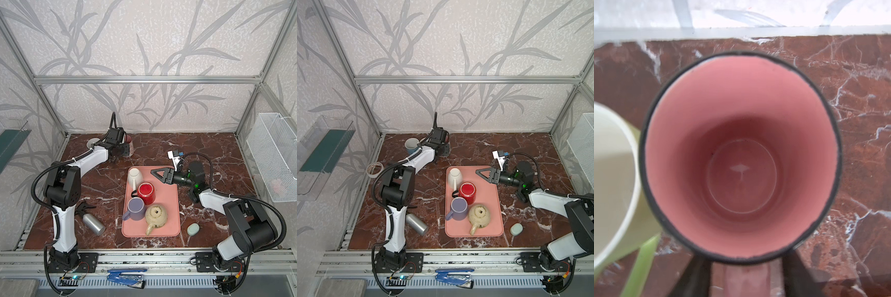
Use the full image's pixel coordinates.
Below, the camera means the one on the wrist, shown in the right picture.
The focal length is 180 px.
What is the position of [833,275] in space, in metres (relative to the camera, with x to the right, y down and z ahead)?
(0.088, 0.115, 0.166)

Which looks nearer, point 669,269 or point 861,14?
point 669,269

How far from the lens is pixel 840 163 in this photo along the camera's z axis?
72mm

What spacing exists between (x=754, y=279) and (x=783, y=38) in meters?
0.254

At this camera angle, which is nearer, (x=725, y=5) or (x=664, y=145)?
(x=664, y=145)

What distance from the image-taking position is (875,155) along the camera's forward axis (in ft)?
0.641

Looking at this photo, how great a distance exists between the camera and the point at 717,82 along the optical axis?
91 millimetres

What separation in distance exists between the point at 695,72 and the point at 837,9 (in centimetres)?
26.6

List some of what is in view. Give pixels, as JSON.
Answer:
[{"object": "pink mug", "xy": [739, 156]}]

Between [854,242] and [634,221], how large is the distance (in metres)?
0.196

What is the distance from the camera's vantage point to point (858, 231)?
6.92 inches

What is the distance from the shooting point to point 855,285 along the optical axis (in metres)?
0.164

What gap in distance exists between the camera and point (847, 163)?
19.3 centimetres

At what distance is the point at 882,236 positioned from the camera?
175 mm

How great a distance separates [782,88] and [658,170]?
0.225 ft

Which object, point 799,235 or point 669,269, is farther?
point 669,269

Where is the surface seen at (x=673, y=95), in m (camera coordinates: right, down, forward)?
(-0.031, -0.023, 0.081)

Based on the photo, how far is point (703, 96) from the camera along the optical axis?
92mm
